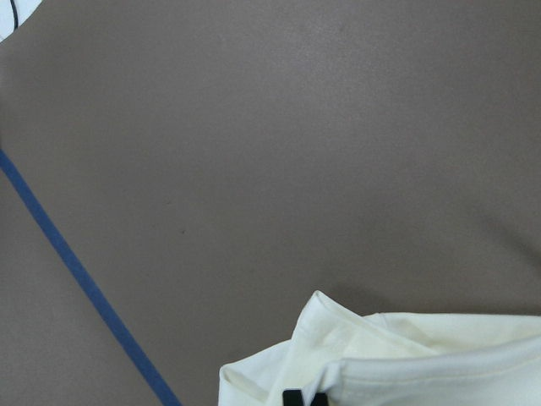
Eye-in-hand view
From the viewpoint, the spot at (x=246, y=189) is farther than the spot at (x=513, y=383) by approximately 6 centimeters.
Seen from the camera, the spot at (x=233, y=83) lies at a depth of 24 centimeters.
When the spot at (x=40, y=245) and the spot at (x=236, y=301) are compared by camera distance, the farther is the spot at (x=40, y=245).
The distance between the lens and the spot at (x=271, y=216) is 23 centimeters.
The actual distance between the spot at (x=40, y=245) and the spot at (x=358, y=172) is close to 22 centimeters.
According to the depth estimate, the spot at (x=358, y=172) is 22 centimeters from the camera.
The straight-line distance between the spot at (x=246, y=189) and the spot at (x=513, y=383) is 16 centimeters.
